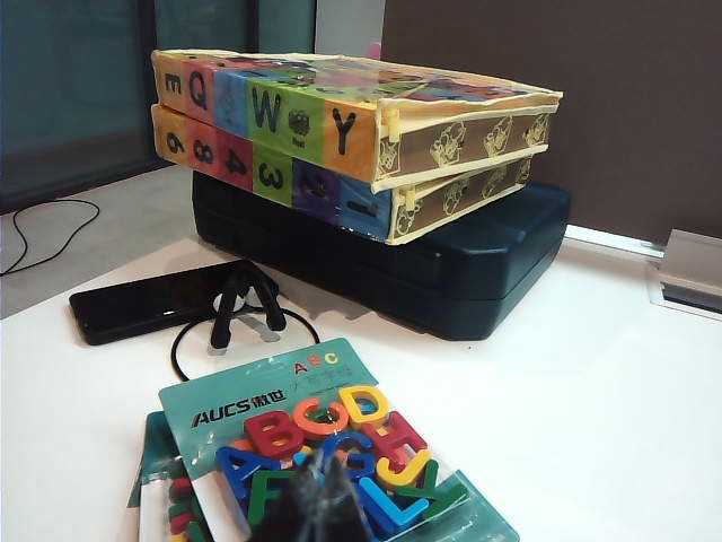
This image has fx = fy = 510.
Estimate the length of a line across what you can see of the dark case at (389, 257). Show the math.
Real span ≈ 35.2 cm
Edges: (232, 253), (551, 263)
Apparent span = √((551 - 232)² + (263 - 253)²) = 319 px
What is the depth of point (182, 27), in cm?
259.4
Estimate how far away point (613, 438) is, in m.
0.359
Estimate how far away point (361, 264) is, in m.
0.465
